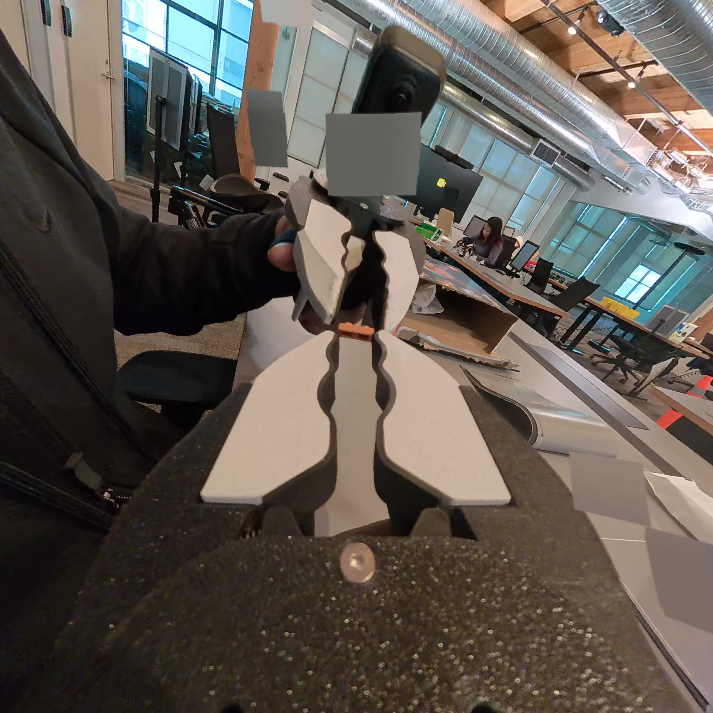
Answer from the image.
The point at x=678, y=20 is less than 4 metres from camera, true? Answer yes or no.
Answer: Yes.
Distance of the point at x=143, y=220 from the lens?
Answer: 0.31 metres.
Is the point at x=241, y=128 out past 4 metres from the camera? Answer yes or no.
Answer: No.
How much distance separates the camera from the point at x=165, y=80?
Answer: 1.29 metres.
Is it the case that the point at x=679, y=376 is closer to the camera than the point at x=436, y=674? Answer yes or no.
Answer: No.
